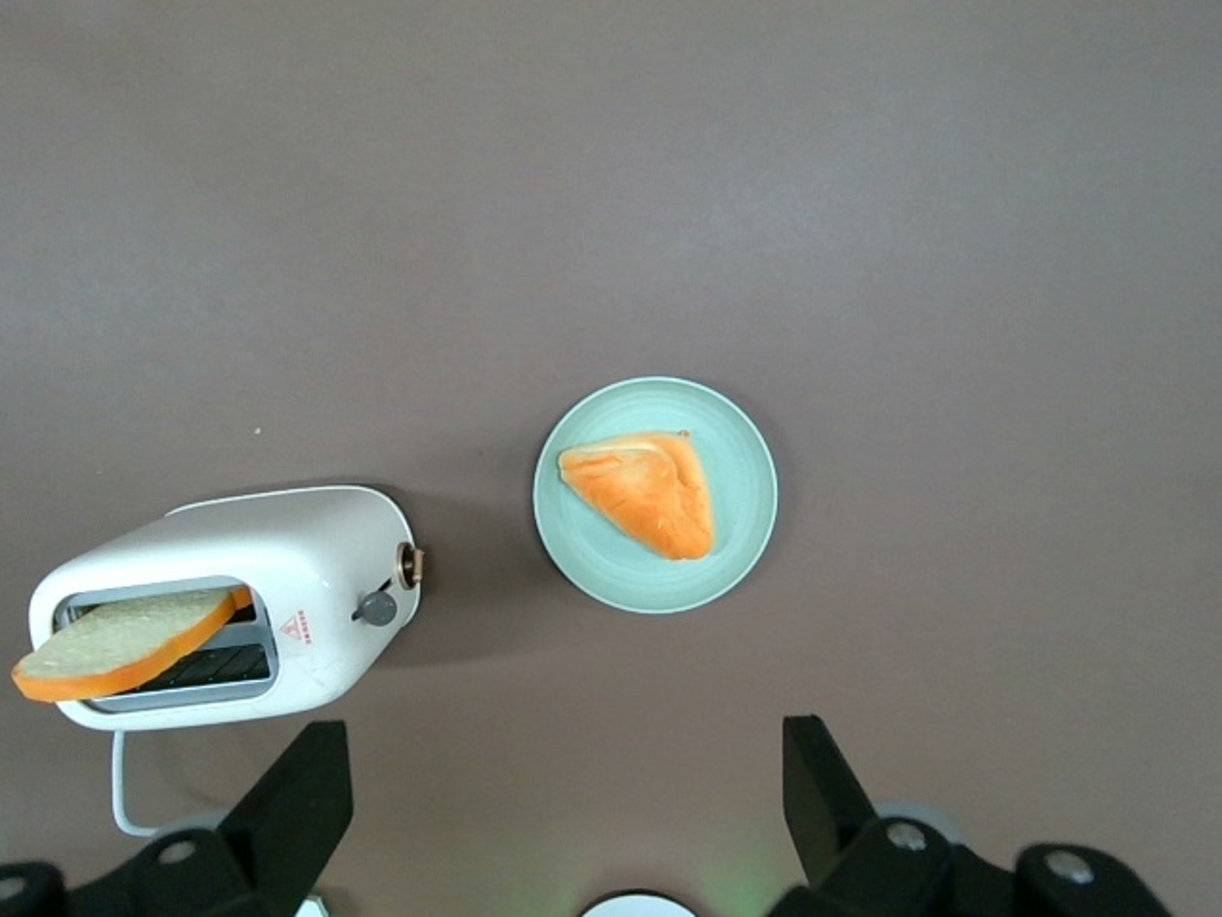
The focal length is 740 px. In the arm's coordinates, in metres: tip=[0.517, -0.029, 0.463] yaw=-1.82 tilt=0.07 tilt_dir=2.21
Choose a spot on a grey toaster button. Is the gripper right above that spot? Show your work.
Grey toaster button: pixel (379, 608)
Where the gripper would land: (636, 420)
Offset right in the image ≈ -0.173 m
Offset up in the image ≈ -0.108 m
Image right, in the arm's axes = (cos(yaw), sin(yaw)) = (cos(-1.82), sin(-1.82)) = (-0.247, -0.969)
Image up, in the arm's axes = (-sin(yaw), cos(yaw)) = (0.969, -0.247)
Move = offset right · image right + offset up · image up = -0.173 · (-0.247, -0.969) + (-0.108) · (0.969, -0.247) = (-0.062, 0.194) m
New position = tip + move = (0.517, -0.029) + (-0.062, 0.194) = (0.455, 0.165) m
Distance to move = √((-0.062)² + 0.194²) = 0.204 m
Lined up (within 0.02 m)? 0.204 ≥ 0.02, so no
